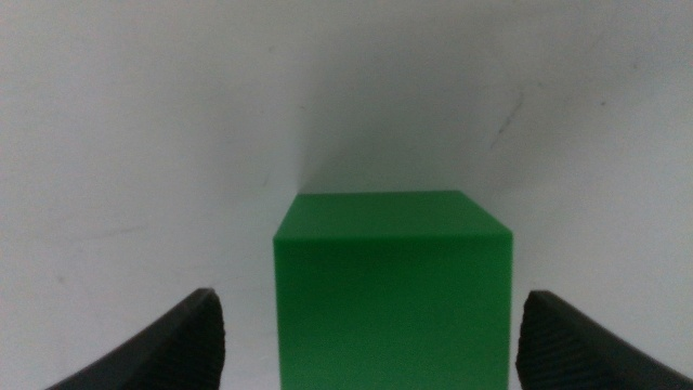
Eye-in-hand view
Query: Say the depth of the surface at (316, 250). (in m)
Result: About 0.107 meters
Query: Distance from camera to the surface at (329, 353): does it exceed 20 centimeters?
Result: No
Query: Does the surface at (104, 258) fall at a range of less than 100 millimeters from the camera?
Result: No
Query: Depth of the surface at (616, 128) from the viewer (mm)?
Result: About 154 millimeters
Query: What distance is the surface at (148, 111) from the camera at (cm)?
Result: About 15.5 centimeters
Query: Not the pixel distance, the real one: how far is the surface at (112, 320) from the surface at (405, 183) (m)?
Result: About 0.110 meters
